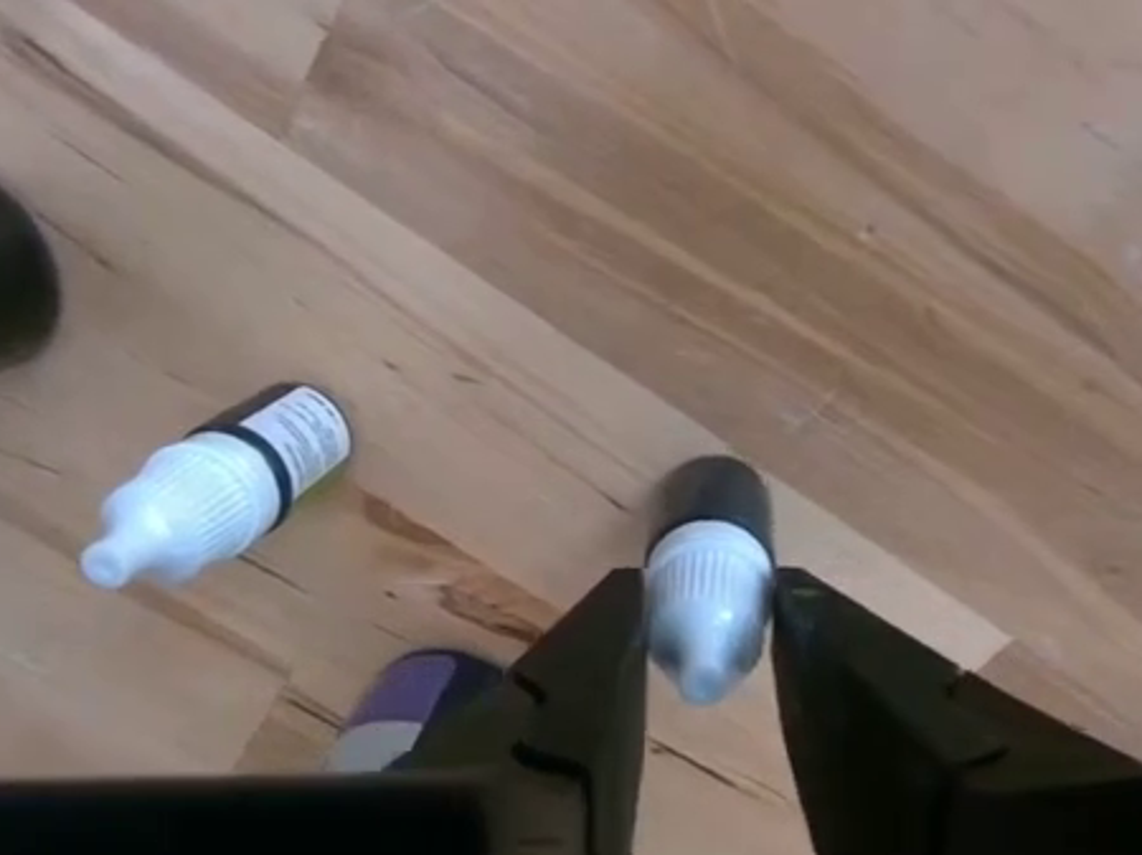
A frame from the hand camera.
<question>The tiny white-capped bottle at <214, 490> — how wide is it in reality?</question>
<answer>0.017 m</answer>
